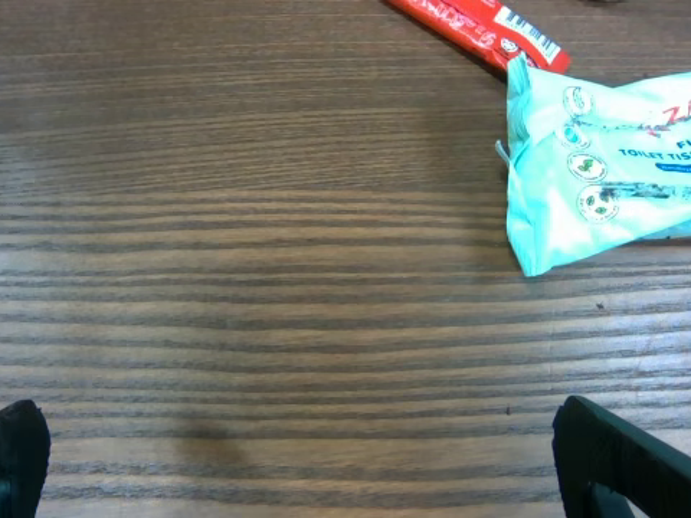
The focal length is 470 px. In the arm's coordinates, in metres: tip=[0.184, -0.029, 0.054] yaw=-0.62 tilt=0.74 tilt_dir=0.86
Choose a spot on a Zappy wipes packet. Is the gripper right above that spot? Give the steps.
Zappy wipes packet: pixel (642, 156)
Going straight down, the gripper lands at: (290, 412)
Error right in the image ≈ 0.128 m
Error up in the image ≈ 0.094 m
Image right, in the arm's axes = (cos(yaw), sin(yaw)) = (cos(-0.62), sin(-0.62)) = (0.814, -0.581)
Image up, in the arm's axes = (-sin(yaw), cos(yaw)) = (0.581, 0.814)
Move = error right × image right + error up × image up = 0.128 × (0.814, -0.581) + 0.094 × (0.581, 0.814) = (0.159, 0.002) m
New position = tip + move = (0.184, -0.029) + (0.159, 0.002) = (0.343, -0.027) m
Length of the move = √(0.159² + 0.002²) = 0.159 m
Lined up (within 0.02 m)? 0.159 ≥ 0.02, so no
